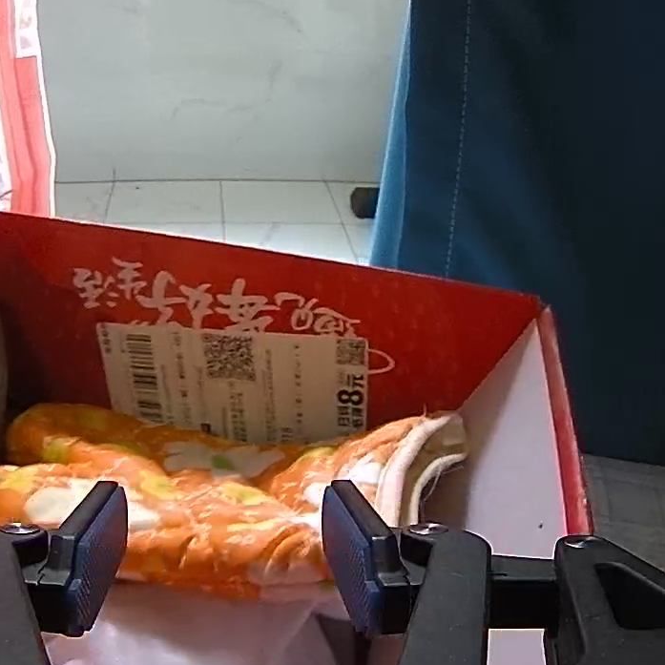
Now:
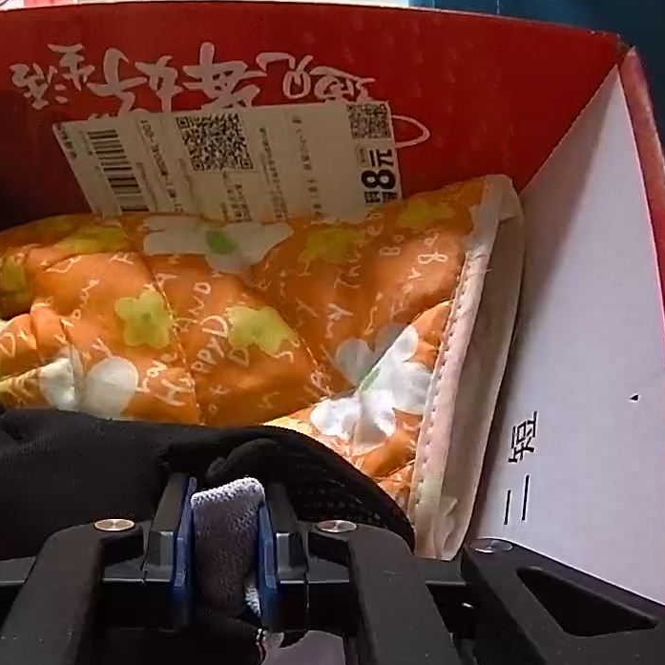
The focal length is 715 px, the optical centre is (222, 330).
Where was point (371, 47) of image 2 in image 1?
[361, 296]
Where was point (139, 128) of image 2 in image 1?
[170, 337]
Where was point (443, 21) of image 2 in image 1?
[416, 282]
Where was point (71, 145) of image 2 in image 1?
[108, 342]
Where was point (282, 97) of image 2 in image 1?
[289, 328]
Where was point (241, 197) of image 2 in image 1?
[240, 403]
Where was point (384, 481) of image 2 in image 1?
hidden
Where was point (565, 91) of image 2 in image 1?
[497, 336]
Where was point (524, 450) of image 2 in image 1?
hidden
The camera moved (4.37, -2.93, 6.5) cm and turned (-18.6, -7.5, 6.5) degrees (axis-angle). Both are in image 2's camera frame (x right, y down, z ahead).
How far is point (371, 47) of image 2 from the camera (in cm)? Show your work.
In image 1: (361, 296)
Lens distortion: too large to triangulate
Estimated depth ≈ 20.1 cm
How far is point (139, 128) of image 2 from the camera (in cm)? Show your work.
In image 1: (170, 337)
Lens distortion: too large to triangulate
Estimated depth ≈ 25.3 cm
